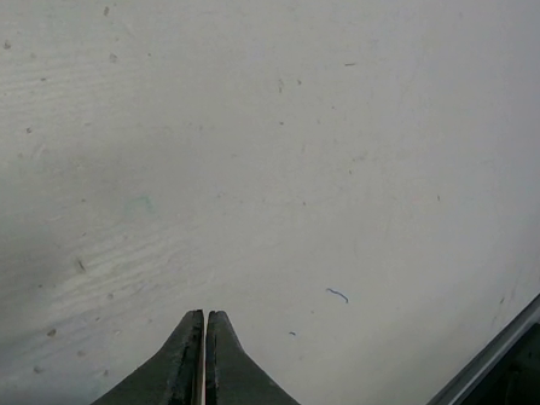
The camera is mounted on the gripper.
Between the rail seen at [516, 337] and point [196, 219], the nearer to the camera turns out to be point [196, 219].
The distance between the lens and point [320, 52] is 28.6 cm.
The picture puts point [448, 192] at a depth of 39.5 cm.
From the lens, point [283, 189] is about 26.7 cm away.
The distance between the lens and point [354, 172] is 31.0 cm.
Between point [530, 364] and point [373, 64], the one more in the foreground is point [373, 64].
